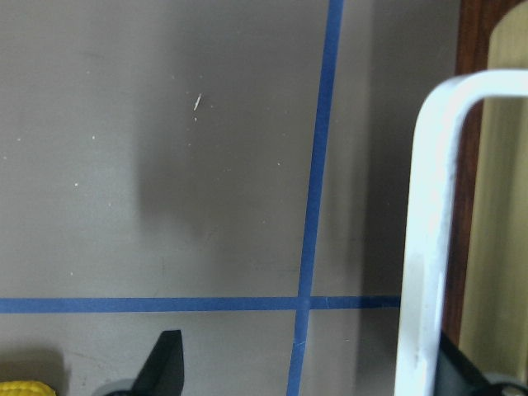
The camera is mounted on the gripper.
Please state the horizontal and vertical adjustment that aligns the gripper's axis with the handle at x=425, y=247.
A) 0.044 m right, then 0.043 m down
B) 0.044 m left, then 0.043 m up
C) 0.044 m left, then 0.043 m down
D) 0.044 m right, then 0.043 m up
D)
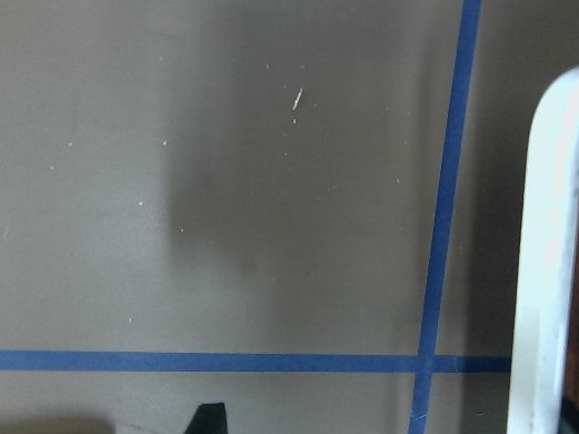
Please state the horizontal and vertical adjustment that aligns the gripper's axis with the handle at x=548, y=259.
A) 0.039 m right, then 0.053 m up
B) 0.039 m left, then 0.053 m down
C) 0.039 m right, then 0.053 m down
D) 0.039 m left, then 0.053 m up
A)
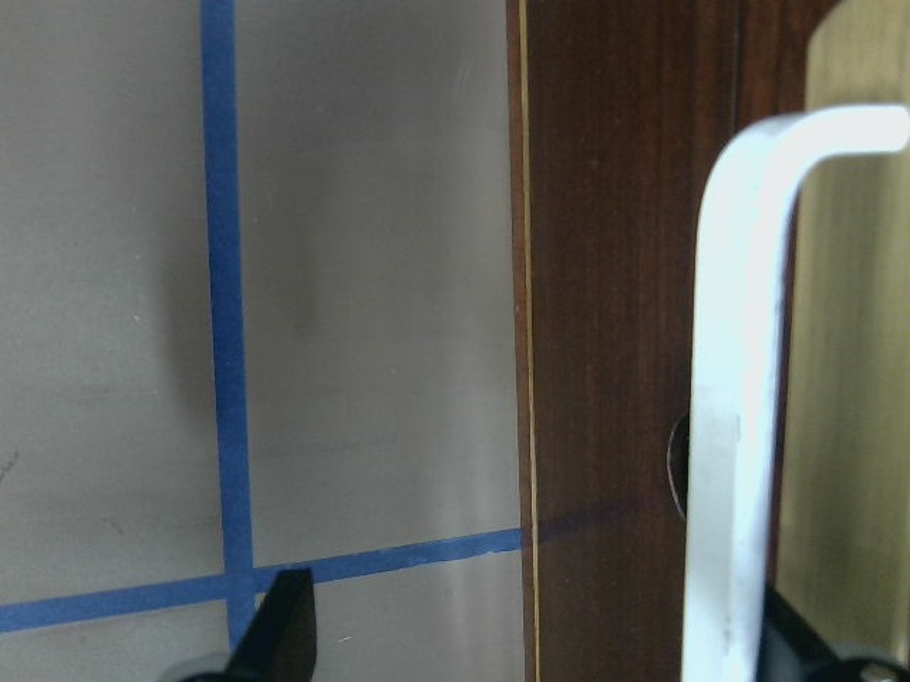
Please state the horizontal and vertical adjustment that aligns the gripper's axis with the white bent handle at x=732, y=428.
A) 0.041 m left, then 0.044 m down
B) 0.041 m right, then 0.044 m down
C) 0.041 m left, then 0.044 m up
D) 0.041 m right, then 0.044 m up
D)
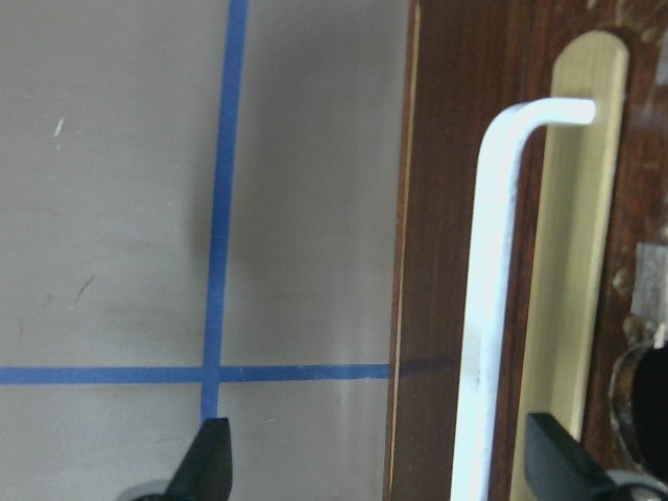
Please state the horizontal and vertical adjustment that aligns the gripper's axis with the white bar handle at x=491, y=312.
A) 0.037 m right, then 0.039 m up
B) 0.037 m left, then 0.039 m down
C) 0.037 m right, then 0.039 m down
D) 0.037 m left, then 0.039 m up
A)
